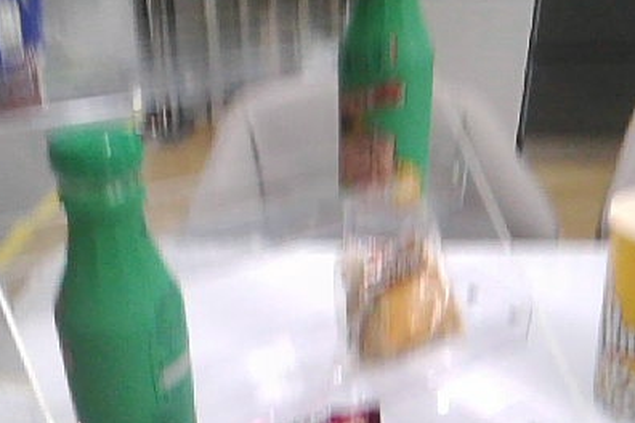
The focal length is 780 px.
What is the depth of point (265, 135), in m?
1.062
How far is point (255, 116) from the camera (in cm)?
106.1
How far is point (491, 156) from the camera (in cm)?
105.1
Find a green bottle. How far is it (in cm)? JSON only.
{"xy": [121, 324], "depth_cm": 38.2}
